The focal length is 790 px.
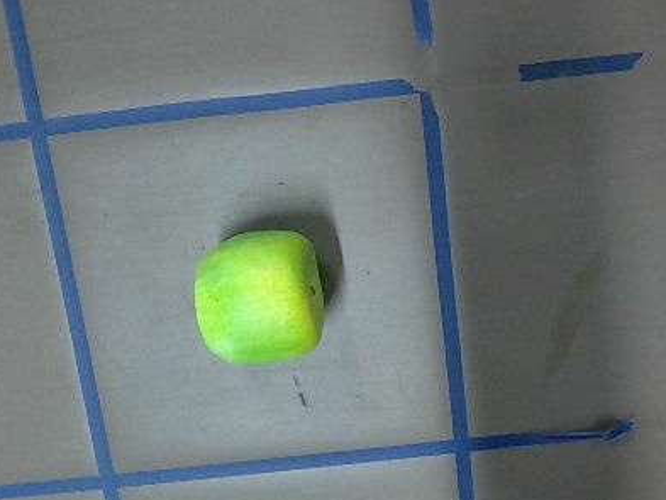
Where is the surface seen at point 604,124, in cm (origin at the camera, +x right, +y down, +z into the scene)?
(16.4, -7.6, 46.4)

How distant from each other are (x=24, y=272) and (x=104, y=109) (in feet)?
0.381

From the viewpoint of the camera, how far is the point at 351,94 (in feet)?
1.545

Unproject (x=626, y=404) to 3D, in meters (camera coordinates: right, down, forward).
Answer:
(0.192, 0.101, 0.503)

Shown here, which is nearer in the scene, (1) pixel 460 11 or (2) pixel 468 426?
(1) pixel 460 11

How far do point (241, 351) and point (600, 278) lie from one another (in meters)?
0.227

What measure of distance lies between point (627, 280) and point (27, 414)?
1.305ft

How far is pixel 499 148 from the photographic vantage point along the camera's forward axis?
1.549 ft

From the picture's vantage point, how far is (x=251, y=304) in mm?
436

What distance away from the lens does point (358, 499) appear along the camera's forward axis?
531mm

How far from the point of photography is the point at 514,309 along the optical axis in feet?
1.620

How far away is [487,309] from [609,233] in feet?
0.295

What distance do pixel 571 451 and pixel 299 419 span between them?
182 millimetres

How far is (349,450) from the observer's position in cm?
52.3

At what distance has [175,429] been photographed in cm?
52.8

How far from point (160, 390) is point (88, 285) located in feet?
0.267

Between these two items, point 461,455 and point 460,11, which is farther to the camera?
point 461,455

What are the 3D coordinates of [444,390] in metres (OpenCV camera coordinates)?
(0.073, 0.092, 0.510)

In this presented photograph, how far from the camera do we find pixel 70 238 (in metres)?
0.505

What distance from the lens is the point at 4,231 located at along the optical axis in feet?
1.661
